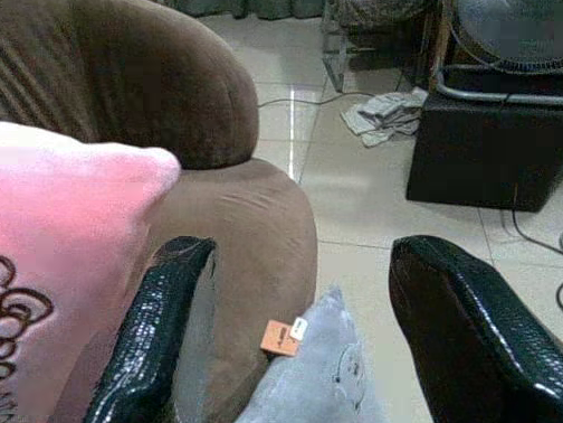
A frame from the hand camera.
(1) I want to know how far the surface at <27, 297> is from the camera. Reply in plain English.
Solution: Maybe 7.9in.
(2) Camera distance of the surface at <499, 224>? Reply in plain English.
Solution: Depth: 50.1in.
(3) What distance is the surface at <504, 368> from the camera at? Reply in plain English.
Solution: Approximately 2.4in.
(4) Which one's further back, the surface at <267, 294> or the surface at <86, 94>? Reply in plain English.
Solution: The surface at <86, 94> is farther.
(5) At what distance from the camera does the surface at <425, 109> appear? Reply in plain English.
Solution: Around 47.2in.
